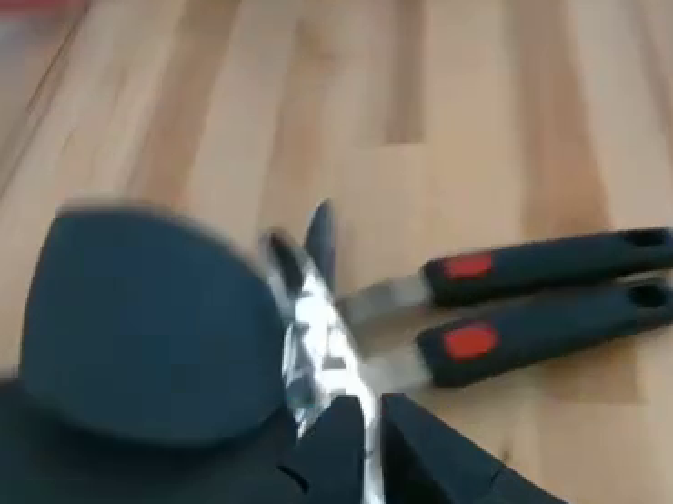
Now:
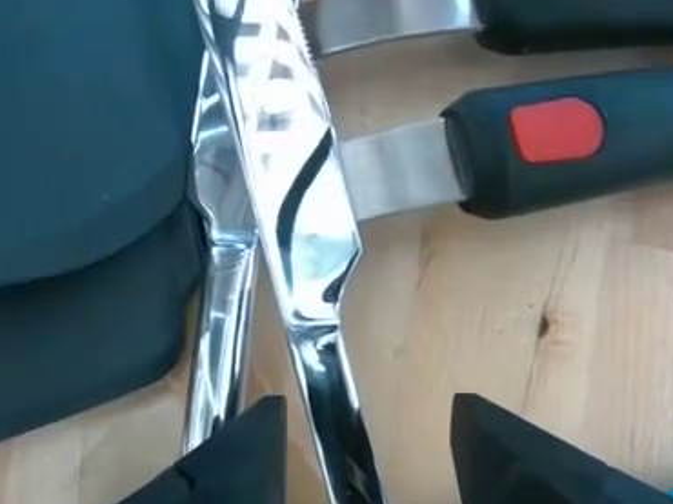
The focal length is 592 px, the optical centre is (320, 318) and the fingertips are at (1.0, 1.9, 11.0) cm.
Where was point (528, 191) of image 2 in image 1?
[464, 372]
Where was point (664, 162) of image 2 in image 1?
[542, 350]
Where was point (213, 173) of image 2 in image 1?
[300, 399]
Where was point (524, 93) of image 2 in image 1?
[454, 324]
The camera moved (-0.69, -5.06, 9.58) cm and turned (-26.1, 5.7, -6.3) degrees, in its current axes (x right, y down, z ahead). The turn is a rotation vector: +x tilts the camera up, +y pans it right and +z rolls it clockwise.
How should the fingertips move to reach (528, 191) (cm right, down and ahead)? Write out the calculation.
In image 1: (464, 372)
Lens distortion: small
Without the rotation = (464, 372) rotated by (26.1, -5.7, 6.3) degrees = (417, 108)
Parallax in x = 417 - 528 = -111 px
Pixels from centre = 417 - 320 = 97 px
Depth = (focal length × move right - pixels from centre × move ahead) / parallax = (592 × (-0.69) - 97 × 9.58) / (-111) = (-408.48 - 929.26) / (-111) = -1337.74 / (-111) = 12.1 cm
Right of the camera = (x - centre x) × depth / focal length = (528 - 320) × 12.1 / 592 = 4.3 cm
Down from the camera = (y - centre y) × depth / focal length = (191 - 318) × 12.1 / 592 = -2.6 cm
From the fingertips = (right, down, depth) - fingertips = (4.3, -2.6, 12.1) - (1.0, 1.9, 11.0) = (3.3, -4.5, 1.1) cm
Is that point where the fingertips would close? no
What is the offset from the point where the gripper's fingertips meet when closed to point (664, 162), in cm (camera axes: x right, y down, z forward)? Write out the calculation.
In image 1: (542, 350)
Lens distortion: small
Without the rotation = (542, 350) rotated by (26.1, -5.7, 6.3) degrees = (500, 94)
Parallax in x = 500 - 664 = -164 px
Pixels from centre = 500 - 320 = 180 px
Depth = (focal length × move right - pixels from centre × move ahead) / parallax = (592 × (-0.69) - 180 × 9.58) / (-164) = (-408.48 - 1724.4) / (-164) = -2132.88 / (-164) = 13.0 cm
Right of the camera ≈ 7.7 cm
Down from the camera ≈ -3.5 cm
From the fingertips = (right, down, depth) - fingertips = (7.7, -3.5, 13.0) - (1.0, 1.9, 11.0) = (6.7, -5.4, 2.0) cm
Is that point where the fingertips would close? no
